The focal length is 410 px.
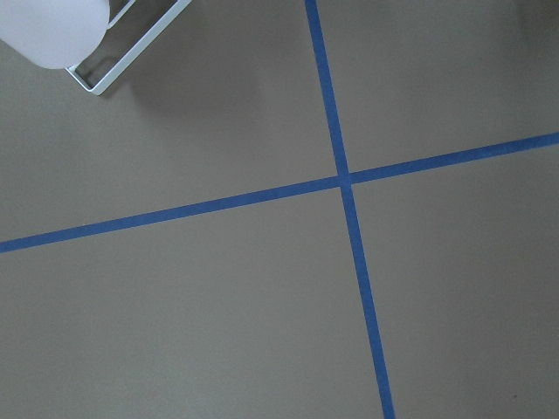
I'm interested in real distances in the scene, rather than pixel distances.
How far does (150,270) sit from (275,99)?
0.631 ft

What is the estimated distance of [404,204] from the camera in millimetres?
355

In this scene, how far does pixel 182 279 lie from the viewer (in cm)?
37.2

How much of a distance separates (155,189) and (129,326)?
130 millimetres

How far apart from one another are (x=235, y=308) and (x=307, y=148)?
0.519 feet

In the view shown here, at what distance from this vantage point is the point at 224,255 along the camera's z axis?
1.209 ft

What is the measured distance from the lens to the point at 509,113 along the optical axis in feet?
1.13

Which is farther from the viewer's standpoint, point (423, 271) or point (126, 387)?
point (126, 387)

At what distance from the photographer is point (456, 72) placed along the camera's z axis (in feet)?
1.14

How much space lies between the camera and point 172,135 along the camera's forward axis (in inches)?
14.43

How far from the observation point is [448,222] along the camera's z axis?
1.157ft

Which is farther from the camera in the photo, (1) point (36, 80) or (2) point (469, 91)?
(1) point (36, 80)

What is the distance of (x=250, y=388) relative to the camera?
1.223 feet

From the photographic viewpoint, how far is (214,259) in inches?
14.54

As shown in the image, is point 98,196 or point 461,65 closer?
point 461,65

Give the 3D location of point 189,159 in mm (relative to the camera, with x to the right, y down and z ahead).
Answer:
(-81, -47, 366)

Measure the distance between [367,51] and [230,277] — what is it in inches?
9.14

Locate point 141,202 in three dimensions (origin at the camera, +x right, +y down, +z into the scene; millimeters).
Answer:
(-126, -8, 372)

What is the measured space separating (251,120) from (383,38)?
0.13 meters

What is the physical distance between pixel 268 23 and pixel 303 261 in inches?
8.35

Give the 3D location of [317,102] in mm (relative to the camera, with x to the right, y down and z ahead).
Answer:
(33, -96, 355)
